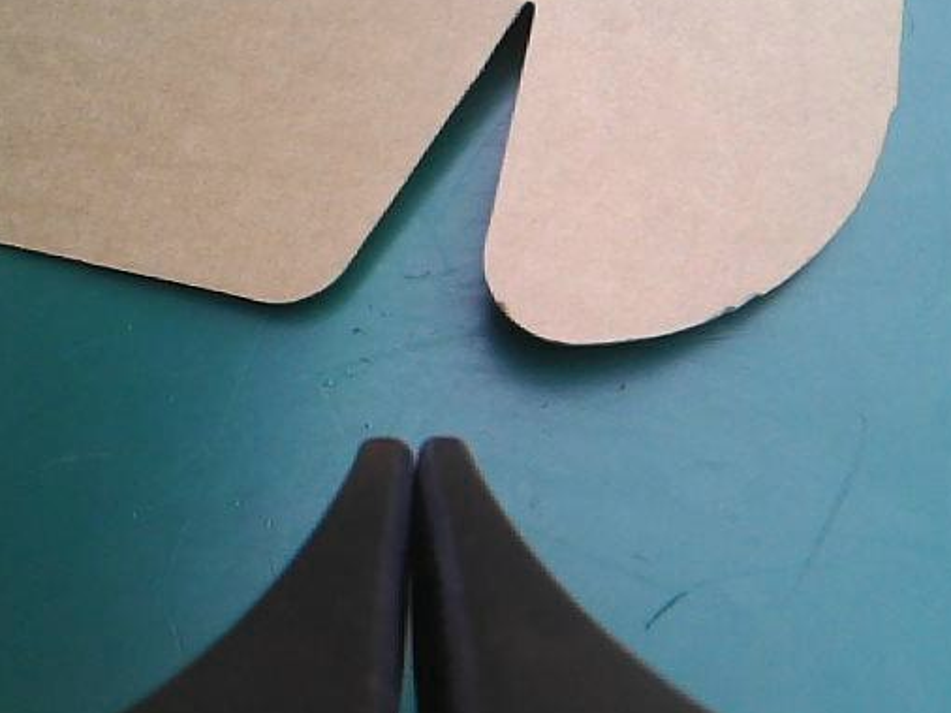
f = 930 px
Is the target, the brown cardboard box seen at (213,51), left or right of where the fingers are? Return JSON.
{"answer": "left"}
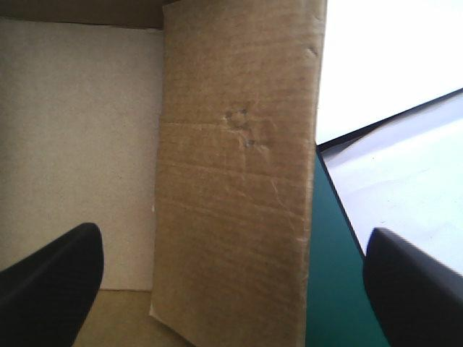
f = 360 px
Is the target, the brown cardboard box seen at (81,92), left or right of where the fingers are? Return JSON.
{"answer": "left"}
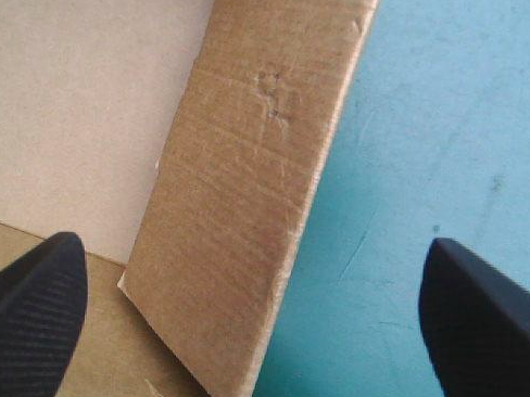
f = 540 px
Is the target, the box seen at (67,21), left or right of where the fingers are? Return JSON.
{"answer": "left"}
